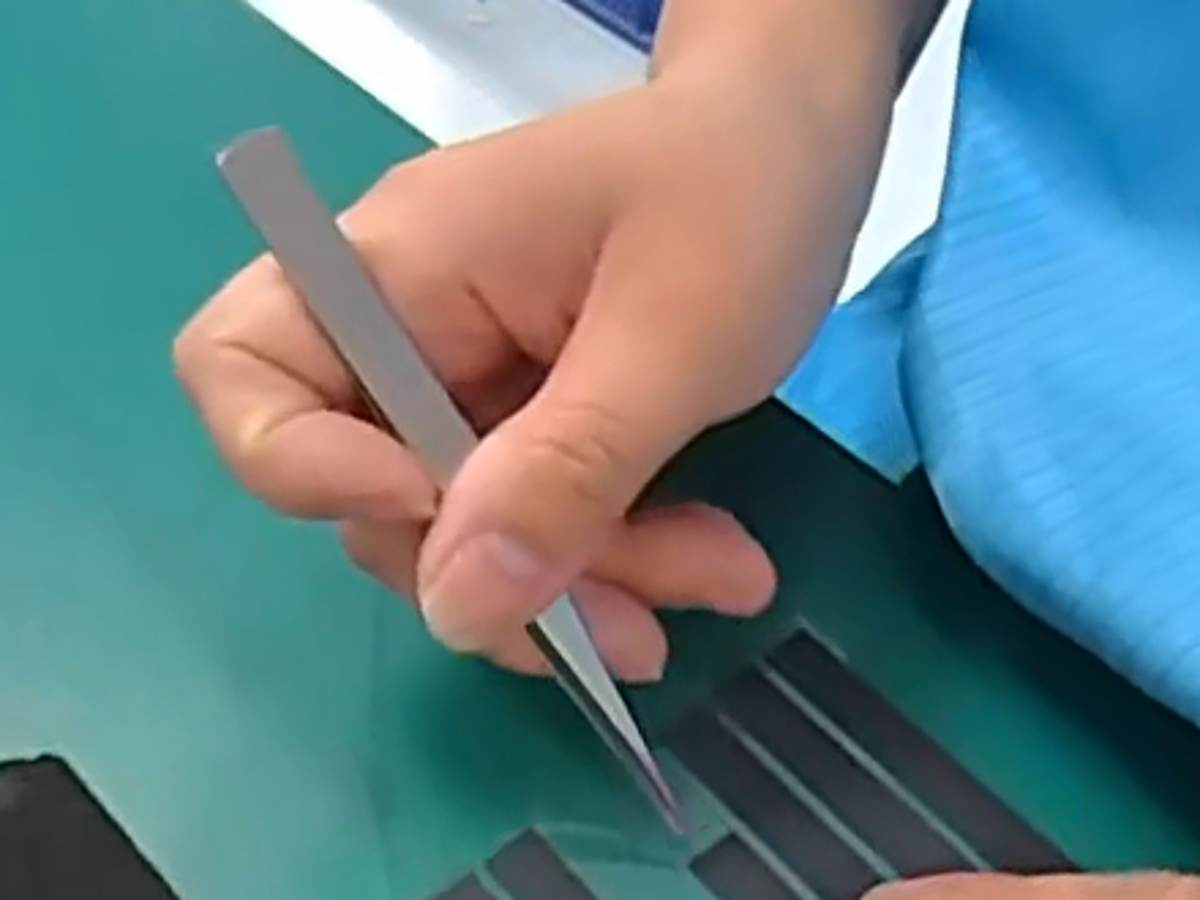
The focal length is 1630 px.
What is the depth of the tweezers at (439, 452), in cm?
24.3
